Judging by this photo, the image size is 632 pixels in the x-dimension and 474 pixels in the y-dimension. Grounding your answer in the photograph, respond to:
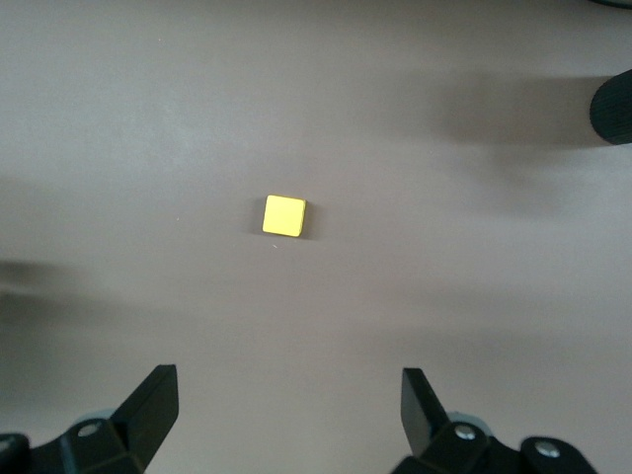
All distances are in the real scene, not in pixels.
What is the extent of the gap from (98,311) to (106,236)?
11.9 cm

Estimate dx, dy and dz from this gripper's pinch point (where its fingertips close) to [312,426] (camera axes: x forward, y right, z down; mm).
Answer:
(436, 1, 236)

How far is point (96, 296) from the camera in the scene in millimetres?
583

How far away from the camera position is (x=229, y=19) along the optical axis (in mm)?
533

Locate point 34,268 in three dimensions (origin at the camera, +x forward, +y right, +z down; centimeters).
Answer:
(58.0, -43.6, 4.5)

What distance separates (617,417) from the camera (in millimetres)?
586

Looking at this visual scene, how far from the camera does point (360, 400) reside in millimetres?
592

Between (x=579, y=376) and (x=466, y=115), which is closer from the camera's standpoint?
(x=466, y=115)

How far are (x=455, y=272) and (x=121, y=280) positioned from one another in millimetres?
504

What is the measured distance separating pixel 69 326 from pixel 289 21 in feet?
1.853

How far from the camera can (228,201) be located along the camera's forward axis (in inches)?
22.13

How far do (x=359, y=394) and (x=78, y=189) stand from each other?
0.528 metres

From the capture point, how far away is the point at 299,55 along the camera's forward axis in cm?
53.6

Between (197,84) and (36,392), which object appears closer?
(197,84)

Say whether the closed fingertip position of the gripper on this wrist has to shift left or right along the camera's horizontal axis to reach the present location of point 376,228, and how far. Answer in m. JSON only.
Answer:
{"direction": "right", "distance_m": 0.096}

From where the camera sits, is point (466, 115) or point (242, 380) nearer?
point (466, 115)

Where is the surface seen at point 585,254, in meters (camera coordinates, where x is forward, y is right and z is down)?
(0.559, 0.394, 0.023)

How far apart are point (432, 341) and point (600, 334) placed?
0.255m

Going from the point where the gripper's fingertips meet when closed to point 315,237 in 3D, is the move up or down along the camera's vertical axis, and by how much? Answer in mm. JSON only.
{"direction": "up", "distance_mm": 61}

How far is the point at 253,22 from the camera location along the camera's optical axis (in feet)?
1.747

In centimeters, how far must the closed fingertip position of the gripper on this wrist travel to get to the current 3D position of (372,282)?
41.7

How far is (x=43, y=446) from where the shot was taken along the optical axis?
0.104 m

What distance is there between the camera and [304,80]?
54.0cm

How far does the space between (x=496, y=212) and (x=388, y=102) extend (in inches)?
8.81

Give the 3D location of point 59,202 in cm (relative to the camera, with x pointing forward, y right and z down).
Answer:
(56.8, -38.8, -5.3)
